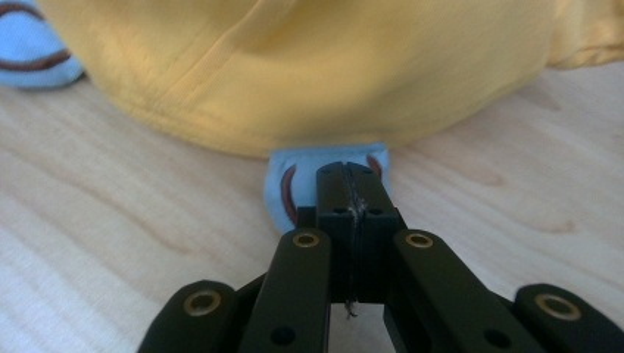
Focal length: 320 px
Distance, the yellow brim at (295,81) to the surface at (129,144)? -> 2.6 in
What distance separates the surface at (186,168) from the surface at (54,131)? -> 1.9 in
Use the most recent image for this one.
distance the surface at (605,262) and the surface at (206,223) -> 6.2 in
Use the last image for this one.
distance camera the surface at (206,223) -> 4.4 in
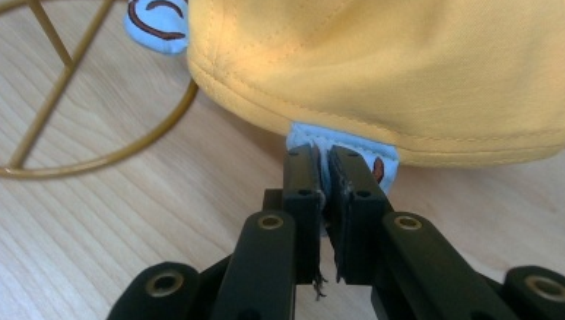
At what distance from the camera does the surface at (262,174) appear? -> 7.3 in
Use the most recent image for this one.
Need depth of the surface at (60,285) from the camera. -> 5.7 in
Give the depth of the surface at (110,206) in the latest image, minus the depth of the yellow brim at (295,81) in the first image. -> 2.4 in
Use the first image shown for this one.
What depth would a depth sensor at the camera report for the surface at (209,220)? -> 4.4 in
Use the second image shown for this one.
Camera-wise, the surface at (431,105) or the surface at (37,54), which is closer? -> The surface at (431,105)
